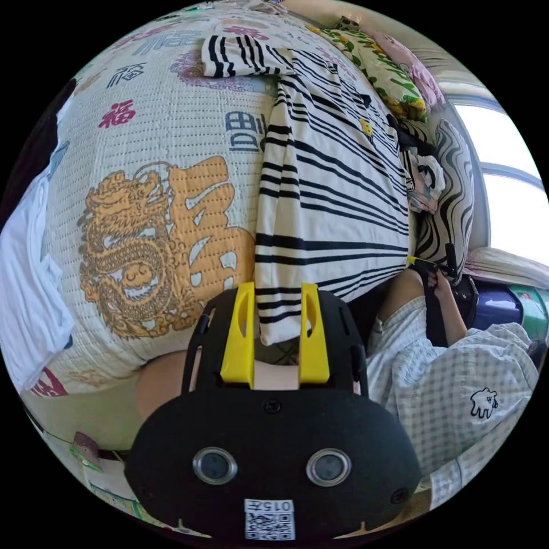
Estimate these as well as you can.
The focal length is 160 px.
Q: distance between the surface at (x=185, y=298) and the surface at (x=314, y=253) (millimetres)? No need to be exact. Reply in plain English. -> 180 mm or so.
Tell me the distance from the camera to the surface at (x=307, y=188). Report lengths in millimetres. No need to be exact. Reply in plain English. -> I'd estimate 206 mm.
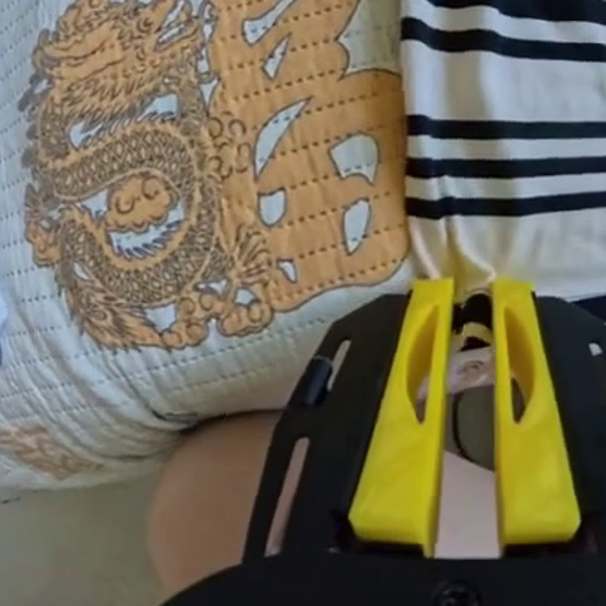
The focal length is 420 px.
Q: distance between the surface at (x=349, y=79) and the surface at (x=158, y=106) (millimetres)? No need to be exact. Reply in plain English. -> 83 mm or so.
Tell me the distance from the camera to the surface at (x=158, y=106). Report lengths in millimetres. No need to be exact. Reply in plain English. -> I'd estimate 170 mm.
